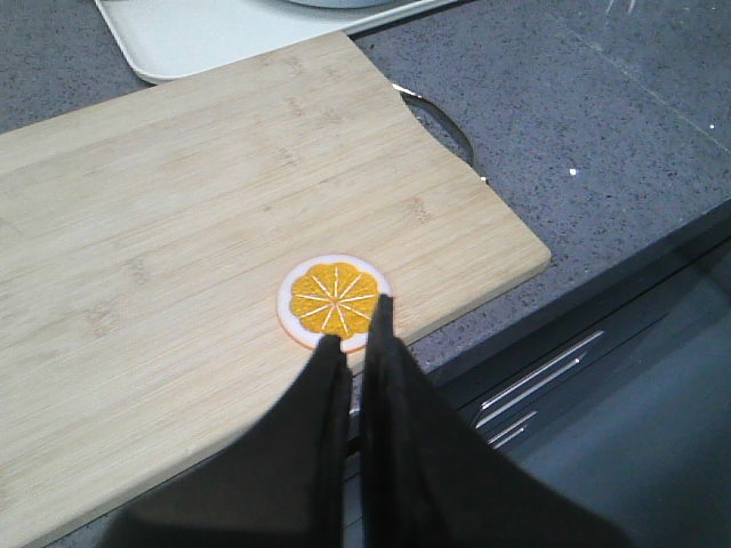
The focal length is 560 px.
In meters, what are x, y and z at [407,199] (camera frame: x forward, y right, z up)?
(0.328, 0.024, 0.029)

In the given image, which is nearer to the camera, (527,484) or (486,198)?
(527,484)

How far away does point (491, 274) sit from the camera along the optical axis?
30.0 centimetres

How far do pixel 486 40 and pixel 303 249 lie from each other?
0.256 metres

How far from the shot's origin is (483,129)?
1.274ft

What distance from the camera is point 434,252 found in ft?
1.005

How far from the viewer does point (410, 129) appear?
0.362m

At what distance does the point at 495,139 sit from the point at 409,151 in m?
0.070

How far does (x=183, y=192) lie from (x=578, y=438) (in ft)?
3.334

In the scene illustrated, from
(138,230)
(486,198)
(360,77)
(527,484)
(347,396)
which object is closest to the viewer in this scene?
(527,484)

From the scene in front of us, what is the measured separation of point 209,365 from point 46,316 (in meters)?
0.086

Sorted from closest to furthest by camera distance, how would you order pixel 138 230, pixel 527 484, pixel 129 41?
pixel 527 484 < pixel 138 230 < pixel 129 41

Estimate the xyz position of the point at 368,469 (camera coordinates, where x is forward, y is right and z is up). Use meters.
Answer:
(0.103, 0.000, -0.040)

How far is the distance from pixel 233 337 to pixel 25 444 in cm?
9.6

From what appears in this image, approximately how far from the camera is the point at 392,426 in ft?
0.291

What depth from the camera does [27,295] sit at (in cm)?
28.2

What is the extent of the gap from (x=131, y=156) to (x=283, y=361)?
0.165 m

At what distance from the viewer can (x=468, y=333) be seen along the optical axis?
295 mm

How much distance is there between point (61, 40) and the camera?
1.407 feet

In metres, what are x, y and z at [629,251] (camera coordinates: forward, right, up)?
(0.331, 0.155, -0.002)

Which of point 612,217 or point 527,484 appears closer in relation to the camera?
point 527,484

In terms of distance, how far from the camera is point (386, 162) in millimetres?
345

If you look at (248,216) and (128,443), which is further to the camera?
(248,216)
